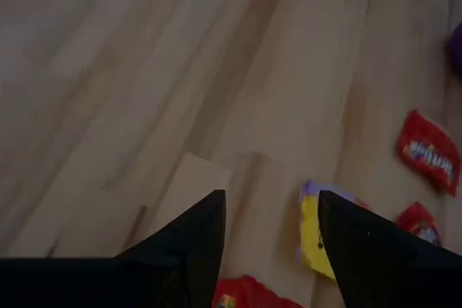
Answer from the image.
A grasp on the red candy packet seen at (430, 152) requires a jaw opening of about 8.2 centimetres.
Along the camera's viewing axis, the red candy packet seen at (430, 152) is 29.9 centimetres out.
